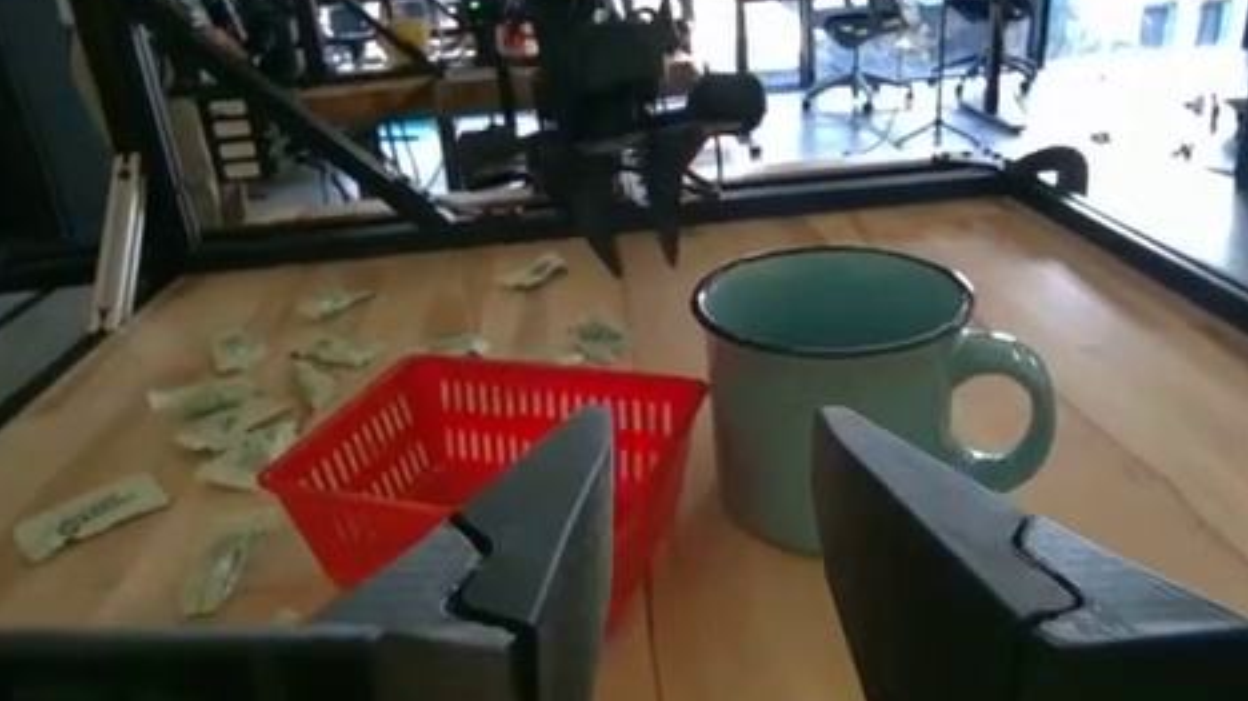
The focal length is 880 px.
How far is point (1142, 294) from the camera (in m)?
0.557
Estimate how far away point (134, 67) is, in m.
0.661
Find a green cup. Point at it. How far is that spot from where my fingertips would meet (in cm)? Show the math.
Where the fingertips would meet: pixel (734, 456), depth: about 10.9 cm
Green cup: pixel (833, 323), depth: about 40.0 cm
Ahead = object depth - fingertip depth = 40.0 - 10.9 = 29.1 cm
Right of the fingertips: about 7.4 cm
Down from the fingertips: about -1.1 cm
Distance = sqrt(ahead^2 + right^2 + down^2) = sqrt(29.1^2 + 7.4^2 + (-1.1)^2) = 30.0 cm
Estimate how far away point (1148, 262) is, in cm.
58.5
